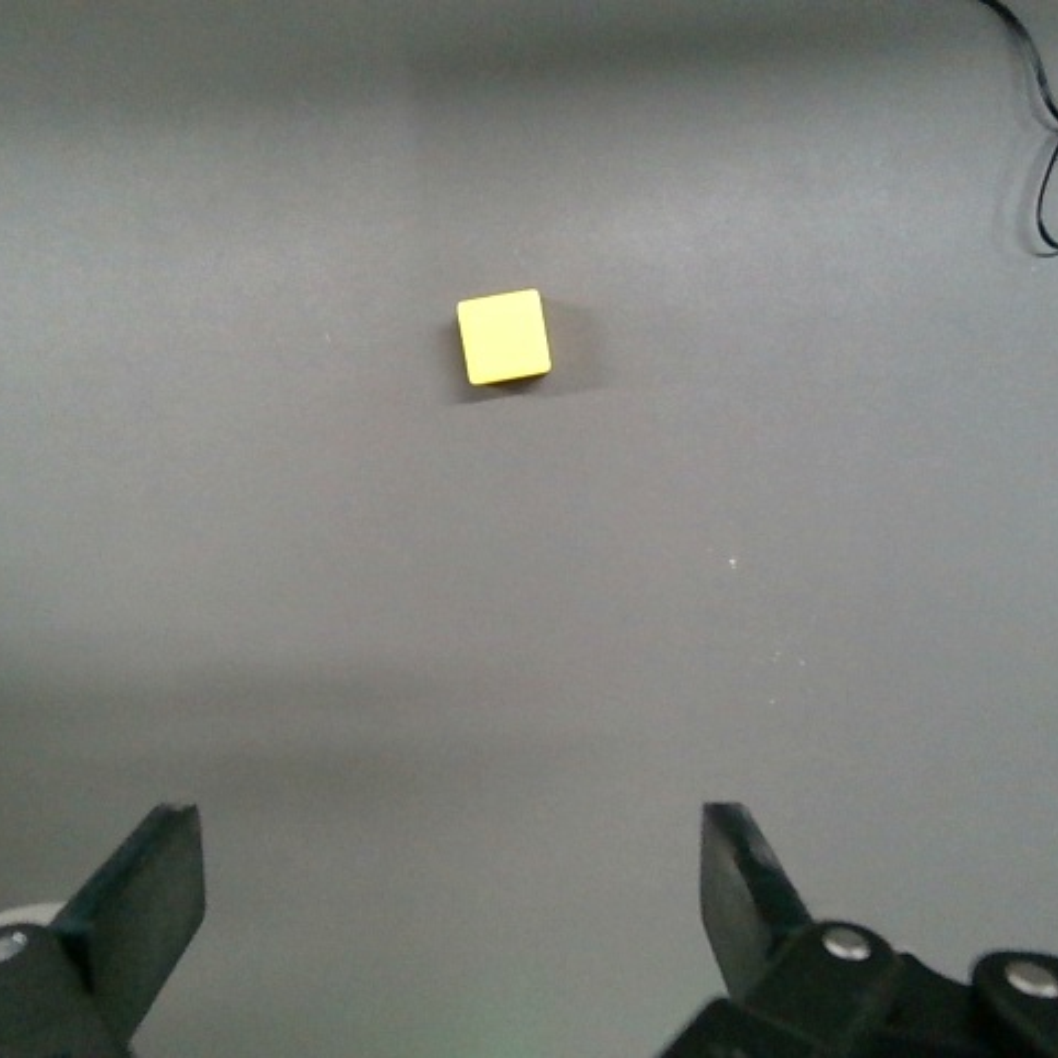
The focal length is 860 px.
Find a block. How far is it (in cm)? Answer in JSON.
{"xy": [501, 325], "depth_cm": 50.4}
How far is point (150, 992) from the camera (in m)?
0.129
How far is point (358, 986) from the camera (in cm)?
64.2
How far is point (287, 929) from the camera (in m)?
0.639
